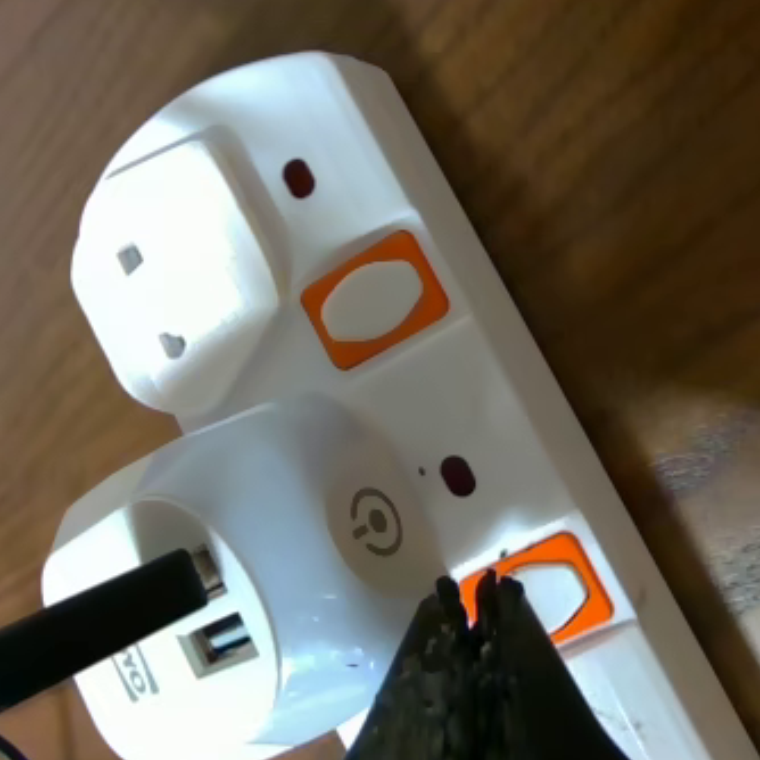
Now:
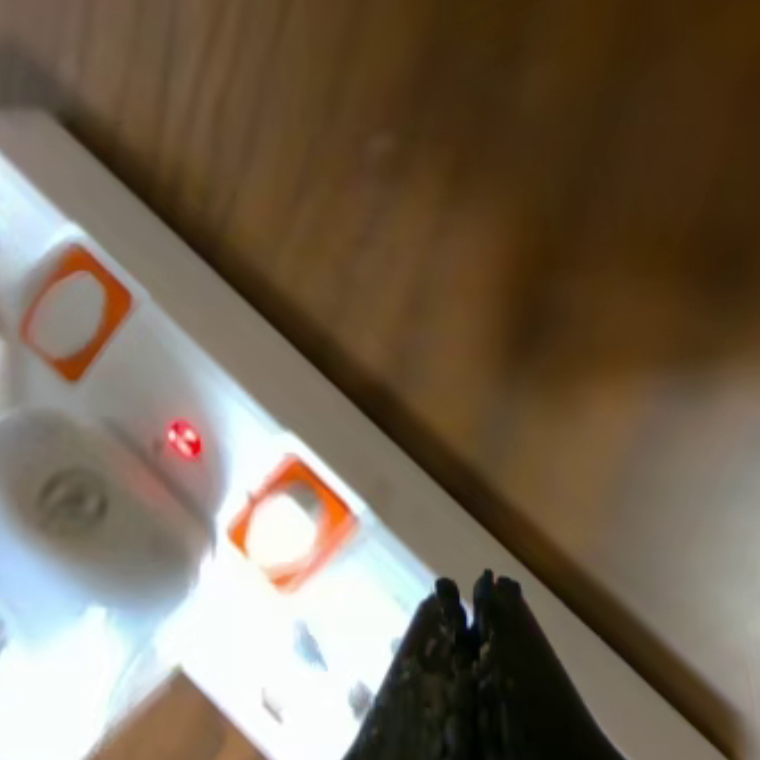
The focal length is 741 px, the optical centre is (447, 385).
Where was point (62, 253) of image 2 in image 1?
[389, 235]
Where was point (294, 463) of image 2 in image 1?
[568, 540]
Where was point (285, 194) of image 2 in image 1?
[638, 259]
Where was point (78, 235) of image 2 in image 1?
[414, 223]
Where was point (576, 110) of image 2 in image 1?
out of view
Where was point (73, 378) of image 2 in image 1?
[345, 367]
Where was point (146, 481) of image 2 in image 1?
[421, 514]
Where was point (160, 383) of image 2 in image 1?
[451, 409]
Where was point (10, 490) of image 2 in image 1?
[318, 491]
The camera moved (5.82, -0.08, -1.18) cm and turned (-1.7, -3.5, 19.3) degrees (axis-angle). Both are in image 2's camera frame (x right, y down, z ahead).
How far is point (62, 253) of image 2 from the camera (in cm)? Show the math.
Match in image 1: (389, 235)
Lens distortion: small
Corrected for the turn = (389, 235) rotated by (1.7, 3.5, -19.3) degrees = (383, 233)
Parallax in x = 383 - 62 = 321 px
Pixels from centre = 383 - 447 = -64 px
Depth = (focal length × move right - pixels from centre × move ahead) / parallax = (741 × 5.82 - (-64) × (-1.18)) / 321 = (4312.62 - 75.52) / 321 = 4237.1 / 321 = 13.2 cm
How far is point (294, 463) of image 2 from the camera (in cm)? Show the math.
Match in image 1: (568, 540)
Lens distortion: small
Corrected for the turn = (568, 540) rotated by (1.7, 3.5, -19.3) degrees = (655, 463)
Parallax in x = 655 - 294 = 361 px
Pixels from centre = 655 - 447 = 208 px
Depth = (focal length × move right - pixels from centre × move ahead) / parallax = (741 × 5.82 - 208 × (-1.18)) / 361 = (4312.62 - (-245.44)) / 361 = 4558.06 / 361 = 12.6 cm
